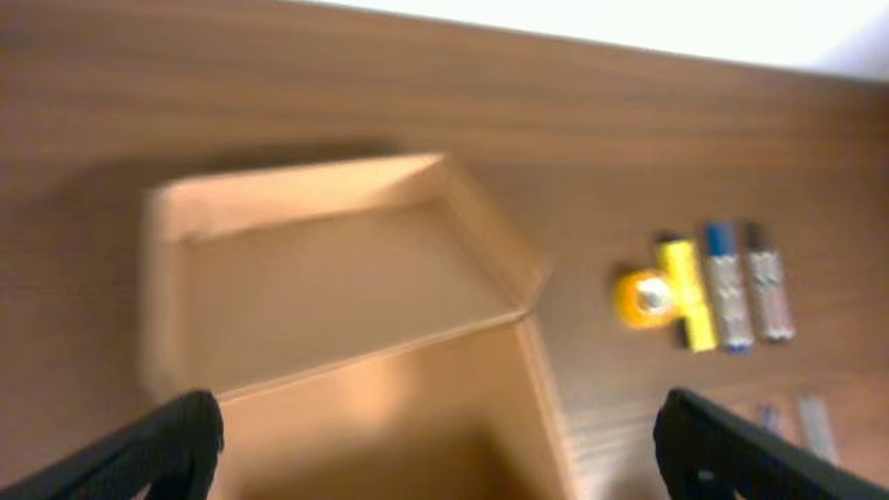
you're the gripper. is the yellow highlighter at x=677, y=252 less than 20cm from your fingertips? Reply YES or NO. NO
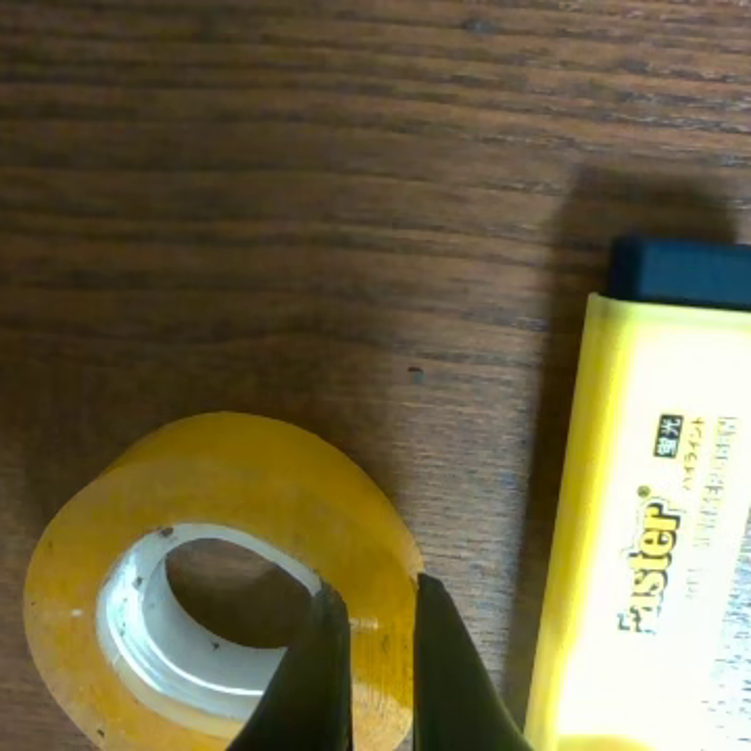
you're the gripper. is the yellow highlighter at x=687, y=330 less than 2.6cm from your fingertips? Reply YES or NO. NO
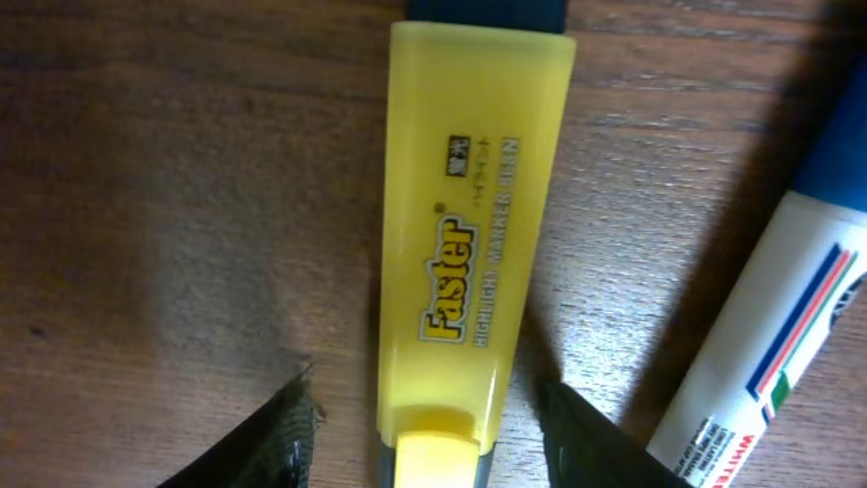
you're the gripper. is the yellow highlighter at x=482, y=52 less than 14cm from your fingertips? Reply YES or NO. YES
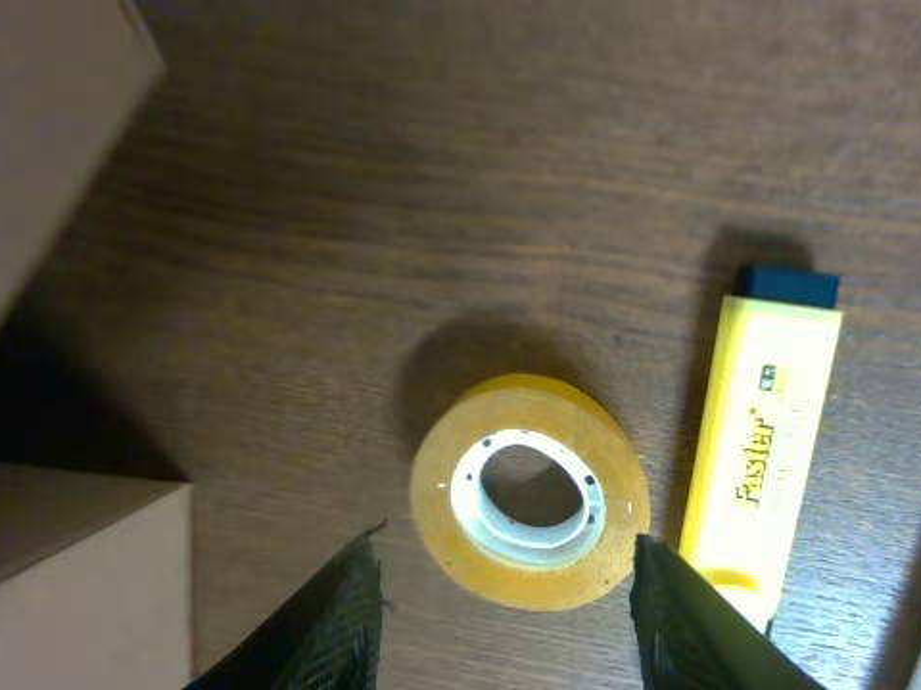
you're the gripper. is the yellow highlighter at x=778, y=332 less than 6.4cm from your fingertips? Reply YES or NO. NO
